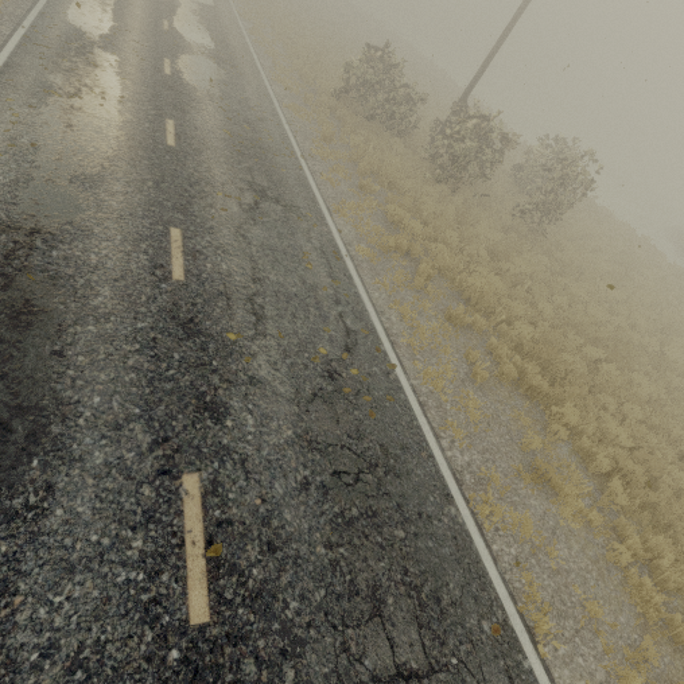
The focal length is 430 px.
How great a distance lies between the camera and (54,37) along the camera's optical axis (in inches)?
493

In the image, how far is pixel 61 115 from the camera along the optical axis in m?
9.51

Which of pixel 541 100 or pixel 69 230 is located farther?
pixel 541 100

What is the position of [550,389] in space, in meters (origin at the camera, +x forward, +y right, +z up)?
(8.51, 4.15, -0.97)

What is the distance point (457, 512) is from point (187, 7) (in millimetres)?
24739

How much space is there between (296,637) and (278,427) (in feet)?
7.94

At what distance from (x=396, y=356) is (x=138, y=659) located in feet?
18.9

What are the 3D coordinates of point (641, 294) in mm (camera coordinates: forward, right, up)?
(15558, 10824, 1689)

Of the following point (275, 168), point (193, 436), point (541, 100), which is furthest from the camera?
point (541, 100)

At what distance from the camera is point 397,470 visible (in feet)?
19.5

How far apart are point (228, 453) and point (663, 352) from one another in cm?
1378

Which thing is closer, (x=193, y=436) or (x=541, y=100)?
(x=193, y=436)

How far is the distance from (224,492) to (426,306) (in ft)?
20.9

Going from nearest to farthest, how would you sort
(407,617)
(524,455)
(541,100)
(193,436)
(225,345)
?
(407,617) → (193,436) → (225,345) → (524,455) → (541,100)

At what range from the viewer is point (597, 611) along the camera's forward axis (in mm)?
5626

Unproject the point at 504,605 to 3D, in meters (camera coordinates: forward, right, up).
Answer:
(5.12, 2.00, -3.25)

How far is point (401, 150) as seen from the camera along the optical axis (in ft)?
56.9

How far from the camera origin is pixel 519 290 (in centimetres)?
1231

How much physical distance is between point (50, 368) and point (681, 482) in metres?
11.0

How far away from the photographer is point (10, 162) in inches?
305

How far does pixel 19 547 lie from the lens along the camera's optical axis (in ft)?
12.3

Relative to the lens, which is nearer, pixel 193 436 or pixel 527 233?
pixel 193 436

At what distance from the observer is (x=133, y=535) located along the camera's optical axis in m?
4.13
